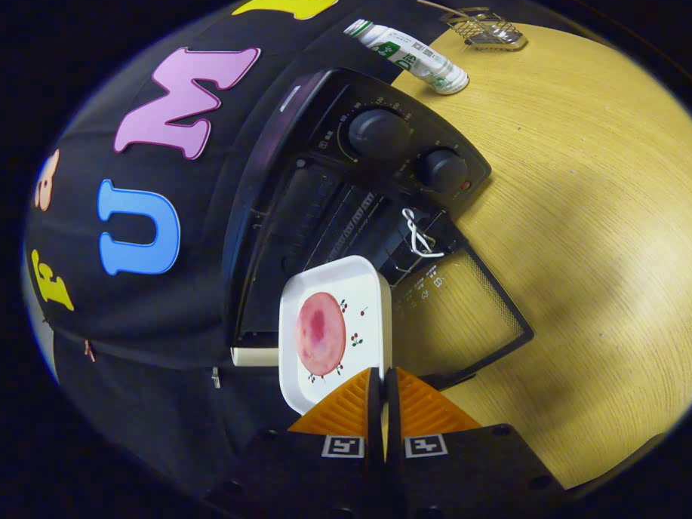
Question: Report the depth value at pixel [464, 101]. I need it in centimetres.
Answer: 24.6

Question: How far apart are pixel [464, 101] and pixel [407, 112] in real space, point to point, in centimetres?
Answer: 22.7

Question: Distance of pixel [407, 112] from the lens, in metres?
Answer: 0.124

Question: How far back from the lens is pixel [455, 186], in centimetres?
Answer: 17.0

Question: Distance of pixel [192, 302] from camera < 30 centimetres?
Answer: no

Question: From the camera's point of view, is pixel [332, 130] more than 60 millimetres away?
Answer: yes

